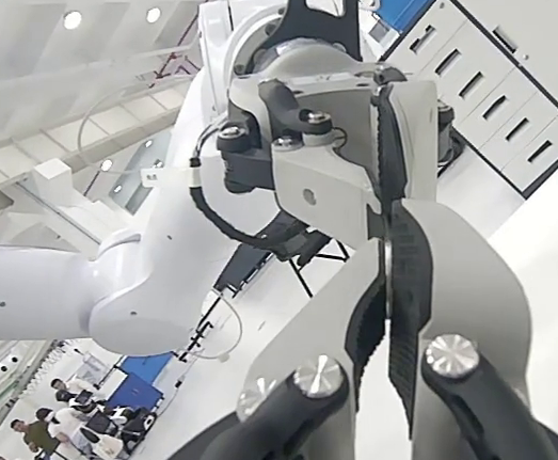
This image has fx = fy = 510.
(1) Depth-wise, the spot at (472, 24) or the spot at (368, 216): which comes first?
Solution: spot at (368, 216)
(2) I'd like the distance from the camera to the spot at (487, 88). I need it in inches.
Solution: 70.6
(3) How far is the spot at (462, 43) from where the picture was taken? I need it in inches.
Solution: 68.9
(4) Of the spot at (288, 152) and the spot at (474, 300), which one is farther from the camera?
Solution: spot at (288, 152)
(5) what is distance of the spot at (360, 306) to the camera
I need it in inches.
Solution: 4.6
